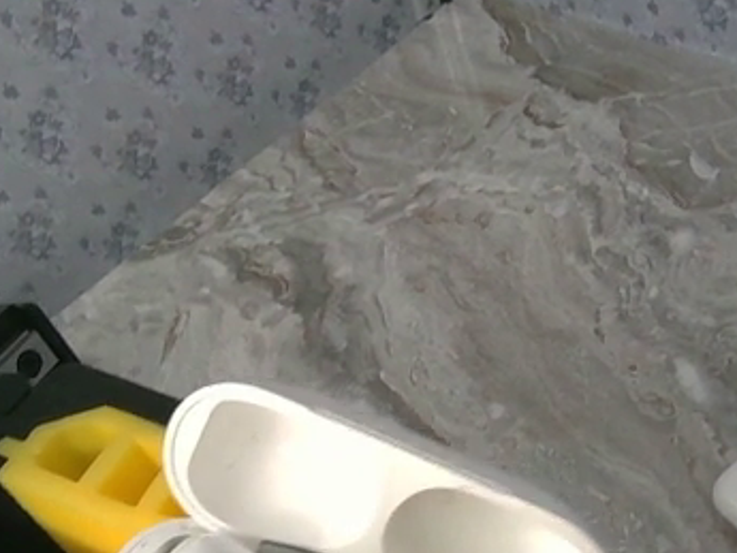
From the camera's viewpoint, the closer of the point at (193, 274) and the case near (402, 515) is the case near (402, 515).
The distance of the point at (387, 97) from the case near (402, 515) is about 684 mm.
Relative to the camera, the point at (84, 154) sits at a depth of 723 mm.
